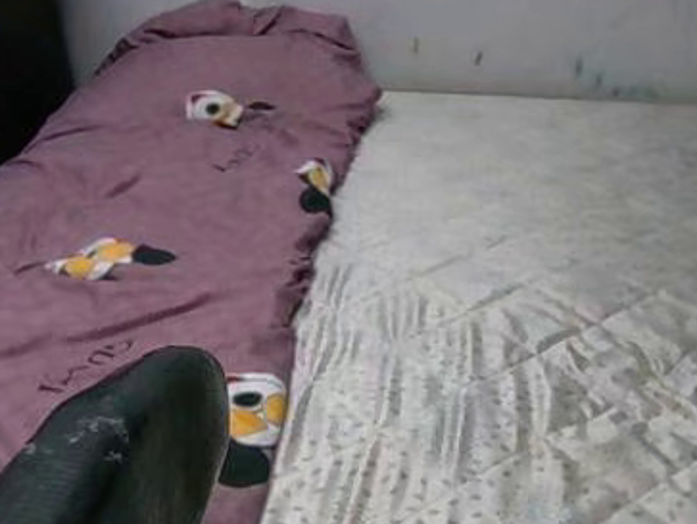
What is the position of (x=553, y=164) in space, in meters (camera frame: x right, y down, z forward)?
(0.308, -0.147, 1.166)

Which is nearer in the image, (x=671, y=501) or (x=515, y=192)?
(x=671, y=501)

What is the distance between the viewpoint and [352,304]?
826 millimetres

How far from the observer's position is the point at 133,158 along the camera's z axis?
3.666ft

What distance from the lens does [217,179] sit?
105.5 centimetres

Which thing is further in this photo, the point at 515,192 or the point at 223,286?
the point at 515,192

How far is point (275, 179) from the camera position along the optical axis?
1036mm

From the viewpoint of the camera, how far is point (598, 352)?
730mm

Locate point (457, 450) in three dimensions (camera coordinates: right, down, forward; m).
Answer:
(0.088, 0.152, 0.617)

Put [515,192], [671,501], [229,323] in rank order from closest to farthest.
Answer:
1. [671,501]
2. [229,323]
3. [515,192]

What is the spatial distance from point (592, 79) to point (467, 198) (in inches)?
21.60

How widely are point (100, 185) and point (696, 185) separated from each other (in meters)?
0.81

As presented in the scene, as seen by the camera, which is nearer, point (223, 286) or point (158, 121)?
point (223, 286)

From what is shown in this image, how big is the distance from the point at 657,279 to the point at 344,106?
60.9 cm

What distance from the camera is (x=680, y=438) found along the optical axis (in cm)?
61.5

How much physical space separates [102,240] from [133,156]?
0.789ft

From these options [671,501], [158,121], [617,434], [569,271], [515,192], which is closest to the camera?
[671,501]

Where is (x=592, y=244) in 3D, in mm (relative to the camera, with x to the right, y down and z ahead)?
(295, -21, 931)

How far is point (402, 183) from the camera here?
1107 millimetres

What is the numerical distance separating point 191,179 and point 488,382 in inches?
21.13

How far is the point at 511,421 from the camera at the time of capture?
64.6cm

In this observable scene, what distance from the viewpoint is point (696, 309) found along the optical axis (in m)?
0.79
